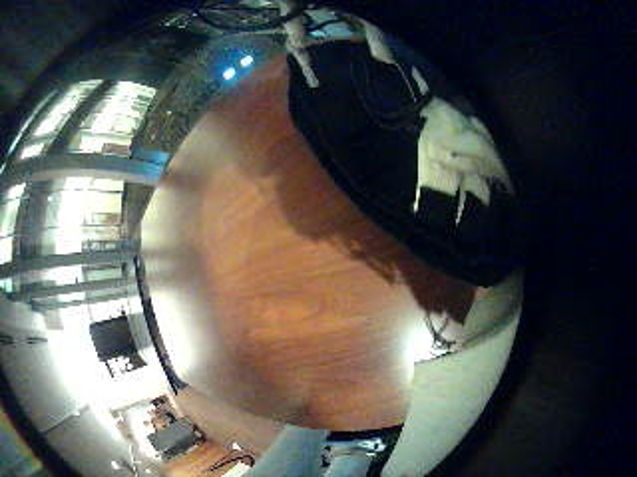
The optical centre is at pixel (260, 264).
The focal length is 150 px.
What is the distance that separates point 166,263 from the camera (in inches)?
12.84

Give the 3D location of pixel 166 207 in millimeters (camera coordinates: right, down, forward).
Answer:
(-229, -140, 315)

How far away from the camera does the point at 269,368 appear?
0.549 ft

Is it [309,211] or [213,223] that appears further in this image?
[213,223]

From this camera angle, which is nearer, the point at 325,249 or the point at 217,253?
the point at 325,249

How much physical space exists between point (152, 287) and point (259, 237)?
1.479 ft

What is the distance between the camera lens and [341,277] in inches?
4.59

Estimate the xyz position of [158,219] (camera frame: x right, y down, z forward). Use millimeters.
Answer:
(-280, -124, 353)

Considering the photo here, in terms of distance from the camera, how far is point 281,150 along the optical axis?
0.137 meters

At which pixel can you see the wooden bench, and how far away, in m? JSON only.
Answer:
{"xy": [299, 259], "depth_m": 0.138}

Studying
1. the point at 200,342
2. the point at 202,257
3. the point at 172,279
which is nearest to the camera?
the point at 202,257

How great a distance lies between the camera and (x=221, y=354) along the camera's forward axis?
223 mm

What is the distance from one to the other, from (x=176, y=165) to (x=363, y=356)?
18.50 inches

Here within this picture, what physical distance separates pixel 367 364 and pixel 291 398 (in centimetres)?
11.2

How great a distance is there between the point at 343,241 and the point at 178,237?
0.289 meters

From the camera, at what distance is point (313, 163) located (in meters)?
0.120

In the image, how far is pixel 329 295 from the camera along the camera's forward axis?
123mm

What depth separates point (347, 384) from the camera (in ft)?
0.366
